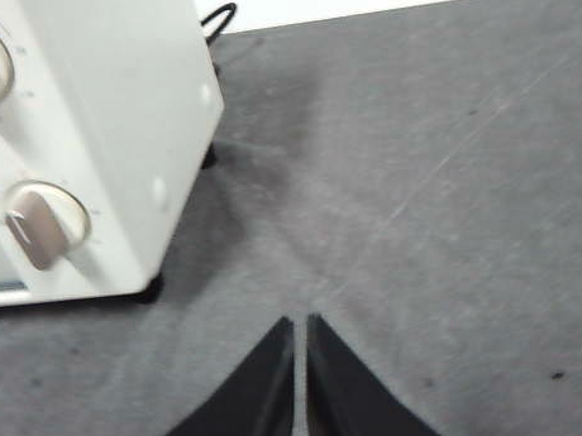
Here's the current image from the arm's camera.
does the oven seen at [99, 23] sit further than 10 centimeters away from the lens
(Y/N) Y
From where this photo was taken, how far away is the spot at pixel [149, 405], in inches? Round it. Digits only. 10
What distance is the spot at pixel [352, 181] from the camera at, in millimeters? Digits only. 382
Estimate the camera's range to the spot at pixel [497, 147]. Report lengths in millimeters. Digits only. 381
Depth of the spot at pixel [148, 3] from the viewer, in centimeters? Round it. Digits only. 31
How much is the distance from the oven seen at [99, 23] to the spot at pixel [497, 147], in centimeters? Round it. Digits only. 26
